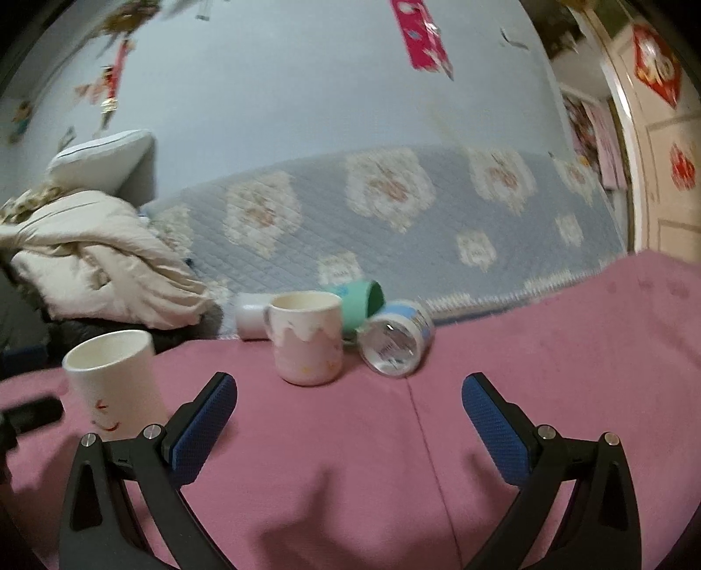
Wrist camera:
Say the depth of the green cup located at (x=363, y=307). Roughly is fine. Tell me briefly.
The estimated depth of the green cup located at (x=363, y=307) from the camera is 37cm.

Say the depth of the spot at (x=318, y=347). Roughly is fine. Tell me briefly.
The estimated depth of the spot at (x=318, y=347) from the camera is 28cm.

Say the depth of the pink-and-white mug located at (x=306, y=337). Roughly is fine. Tell me briefly.
The estimated depth of the pink-and-white mug located at (x=306, y=337) from the camera is 27cm.

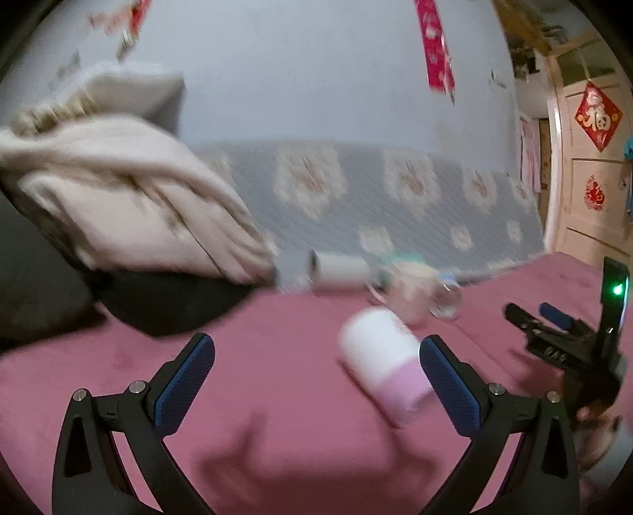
Say the depth of the pink blanket located at (x=277, y=416). Roughly is fine. Tell me briefly.
The estimated depth of the pink blanket located at (x=277, y=416) from the camera is 19cm.

Say the depth of the spot at (x=189, y=319). Roughly is fine. Tell me briefly.
The estimated depth of the spot at (x=189, y=319) from the camera is 30cm.

Say the depth of the spot at (x=338, y=87). Roughly is fine. Tell me briefly.
The estimated depth of the spot at (x=338, y=87) from the camera is 60cm.

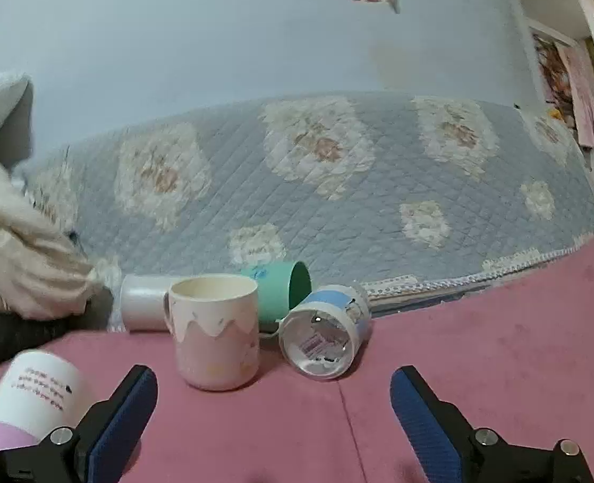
Say the depth of the pink drip-pattern mug located at (x=217, y=332). Roughly is fine. Tell me briefly.
The estimated depth of the pink drip-pattern mug located at (x=217, y=332) from the camera is 25cm.

Say the depth of the white cup located at (x=139, y=303). Roughly is fine. Tell me briefly.
The estimated depth of the white cup located at (x=139, y=303) from the camera is 38cm.

Say the depth of the spot at (x=41, y=430). Roughly is fine. Tell me briefly.
The estimated depth of the spot at (x=41, y=430) from the camera is 12cm.

